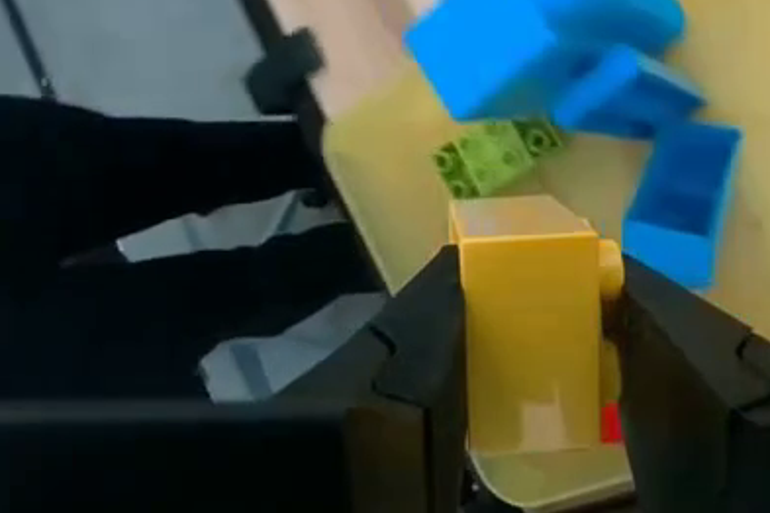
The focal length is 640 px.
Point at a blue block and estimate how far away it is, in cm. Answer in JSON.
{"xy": [673, 222], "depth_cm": 22.6}
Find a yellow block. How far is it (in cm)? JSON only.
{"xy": [529, 245], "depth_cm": 8.7}
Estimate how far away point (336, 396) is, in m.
0.06
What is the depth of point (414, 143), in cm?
31.9
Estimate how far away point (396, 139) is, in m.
0.31
